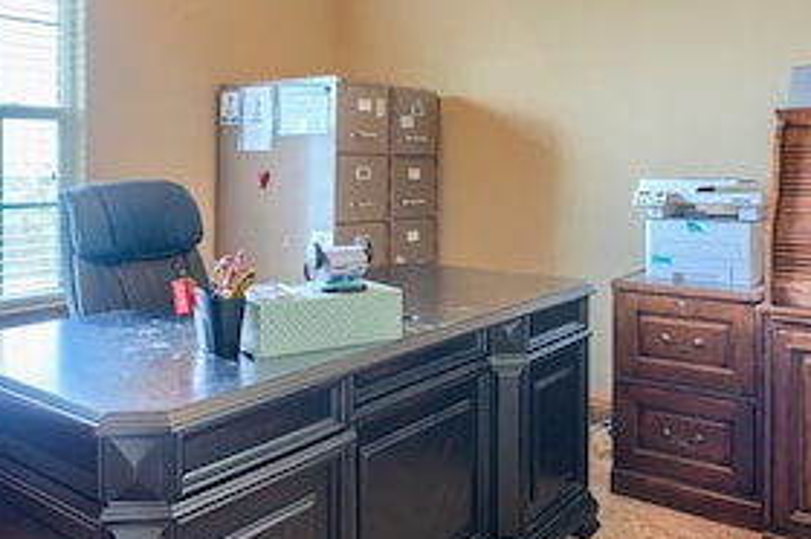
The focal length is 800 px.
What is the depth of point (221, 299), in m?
1.712
